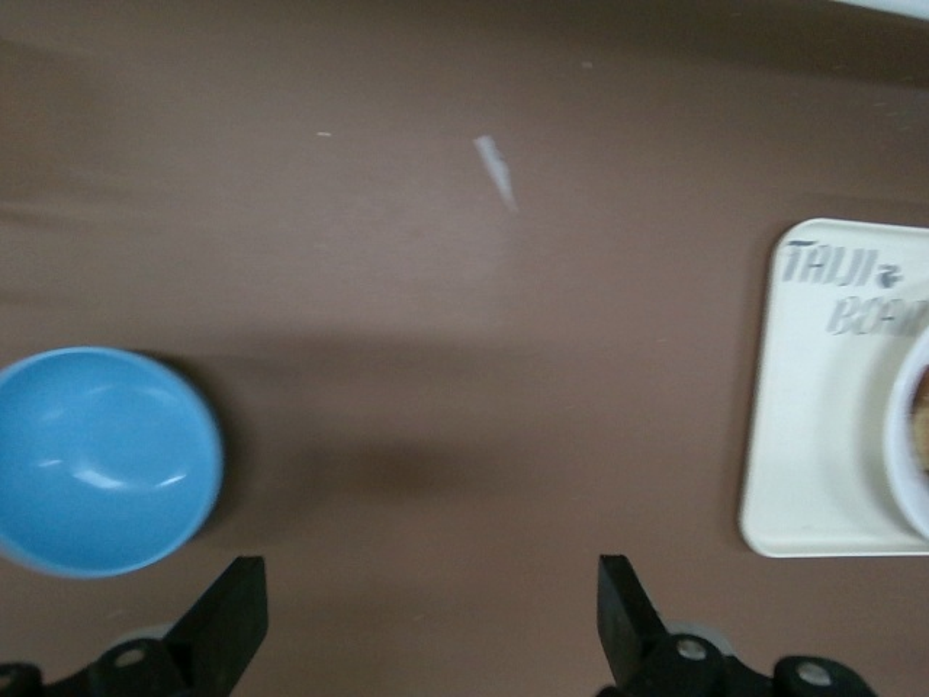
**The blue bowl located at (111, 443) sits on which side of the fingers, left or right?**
left

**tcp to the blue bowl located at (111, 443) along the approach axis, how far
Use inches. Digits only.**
7.3

